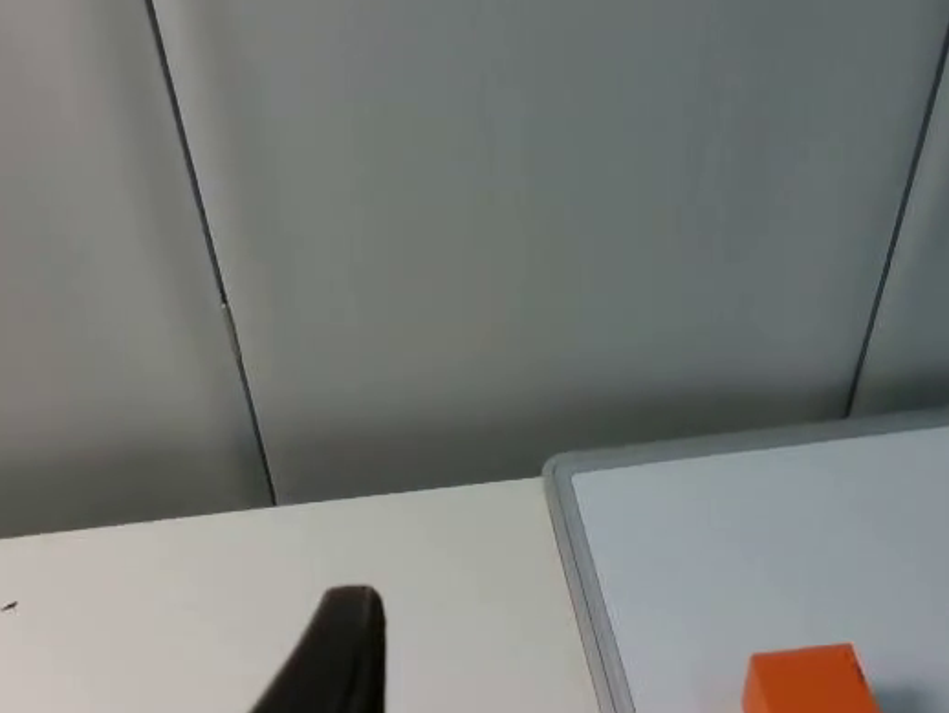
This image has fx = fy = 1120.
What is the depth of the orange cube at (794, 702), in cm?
53.5
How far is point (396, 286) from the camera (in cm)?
66.4
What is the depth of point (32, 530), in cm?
78.8
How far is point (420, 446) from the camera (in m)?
0.76
